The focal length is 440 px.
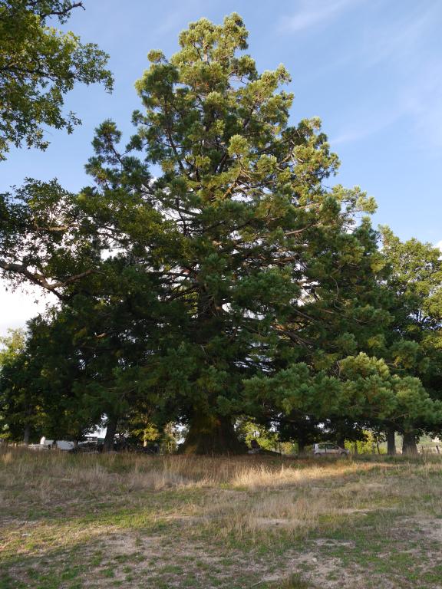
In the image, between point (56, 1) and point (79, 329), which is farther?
point (79, 329)

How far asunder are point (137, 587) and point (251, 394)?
8.92m

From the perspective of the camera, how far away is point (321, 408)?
1301 cm

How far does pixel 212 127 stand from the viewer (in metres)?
17.3

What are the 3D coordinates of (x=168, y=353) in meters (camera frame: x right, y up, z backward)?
(-1.68, -1.90, -13.93)

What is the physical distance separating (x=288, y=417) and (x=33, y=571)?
15119 millimetres

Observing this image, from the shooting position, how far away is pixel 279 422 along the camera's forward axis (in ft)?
81.1

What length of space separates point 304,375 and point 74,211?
8.27m

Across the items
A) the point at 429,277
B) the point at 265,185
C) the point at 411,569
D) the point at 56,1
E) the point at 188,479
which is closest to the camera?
the point at 411,569

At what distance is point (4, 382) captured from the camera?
30672 millimetres

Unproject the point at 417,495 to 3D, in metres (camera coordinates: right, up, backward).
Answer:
(4.14, -4.24, -9.23)

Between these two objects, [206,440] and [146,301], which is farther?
[206,440]

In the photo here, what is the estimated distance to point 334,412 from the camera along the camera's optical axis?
13492 millimetres

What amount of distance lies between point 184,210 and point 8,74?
7.33m

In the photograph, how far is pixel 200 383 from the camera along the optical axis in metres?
13.8

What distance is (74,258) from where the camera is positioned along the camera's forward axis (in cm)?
1261

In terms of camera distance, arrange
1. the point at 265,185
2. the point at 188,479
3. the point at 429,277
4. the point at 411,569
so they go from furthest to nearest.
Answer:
the point at 429,277 → the point at 265,185 → the point at 188,479 → the point at 411,569

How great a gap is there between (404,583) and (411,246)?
27077 mm

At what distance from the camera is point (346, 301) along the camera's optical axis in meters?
17.0

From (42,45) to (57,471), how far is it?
10.3 m

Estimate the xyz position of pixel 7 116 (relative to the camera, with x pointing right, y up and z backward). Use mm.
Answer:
(-4708, 3930, -9625)

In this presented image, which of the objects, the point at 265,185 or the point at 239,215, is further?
the point at 265,185

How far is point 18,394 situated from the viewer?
102 ft
